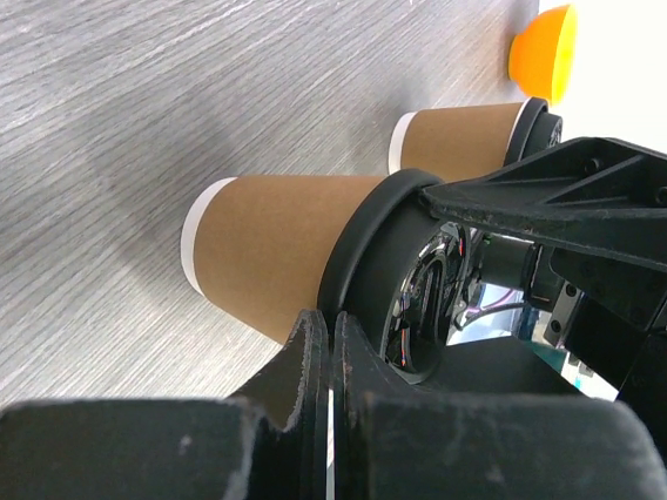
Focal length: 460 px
Prompt: I want to know how far the point at (472, 221) is from the camera. A rough figure will do.
Response: 15 cm

Prompt: the camera and the point at (96, 96) more than 30 cm apart?
Response: no

Prompt: which is deeper the point at (204, 75) or the point at (458, 188)
Response: the point at (204, 75)

Prompt: What's the distance between the point at (472, 221) and the point at (584, 262)? A rough figure will do.
Response: 7 cm

